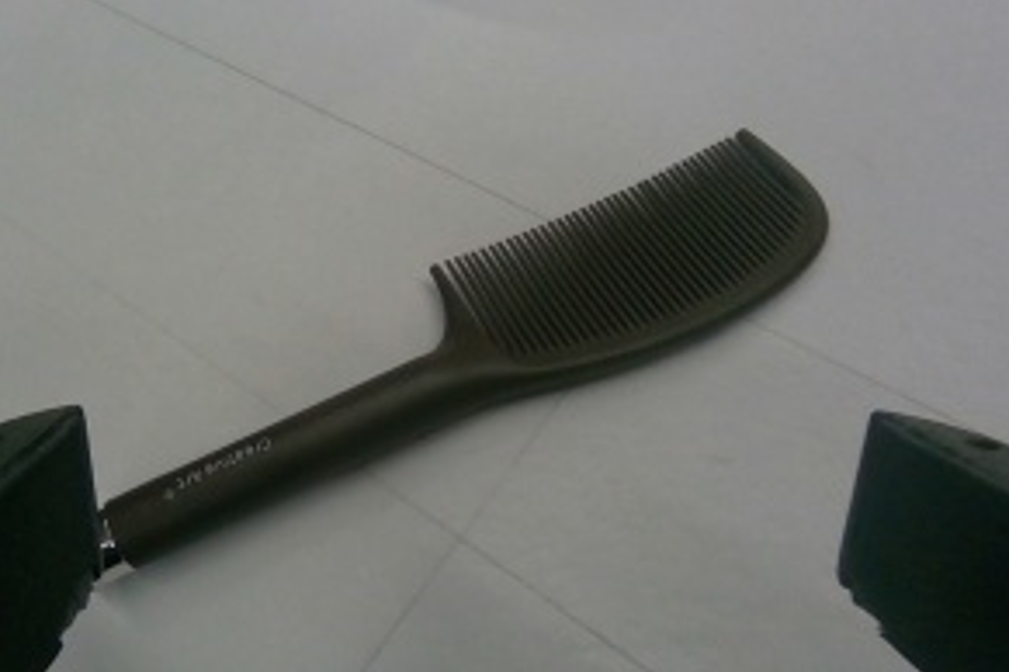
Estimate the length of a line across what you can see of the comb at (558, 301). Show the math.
Actual size ≈ 20.5 cm
Edges: (136, 485), (814, 191)
Size in the image = √((814 − 136)² + (485 − 191)²) = 739 px
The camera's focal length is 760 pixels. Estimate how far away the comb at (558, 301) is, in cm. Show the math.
Distance = focal length × actual size ÷ size in the image = 760 × 20.5 ÷ 739 = 21.1 cm
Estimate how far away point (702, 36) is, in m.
0.242
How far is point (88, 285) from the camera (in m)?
0.239
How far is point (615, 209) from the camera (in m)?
0.217
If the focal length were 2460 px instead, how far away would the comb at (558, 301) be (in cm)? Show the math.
Distance = focal length × actual size ÷ size in the image = 2460 × 20.5 ÷ 739 = 68.2 cm
